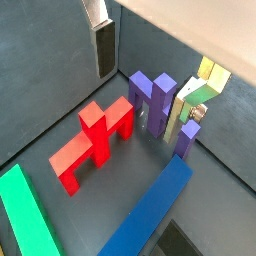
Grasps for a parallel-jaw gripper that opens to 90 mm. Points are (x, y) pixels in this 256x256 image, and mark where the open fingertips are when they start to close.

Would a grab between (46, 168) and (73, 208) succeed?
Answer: No

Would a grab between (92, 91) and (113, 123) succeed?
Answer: No

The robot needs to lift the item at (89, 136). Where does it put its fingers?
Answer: [[77, 120], [111, 140]]

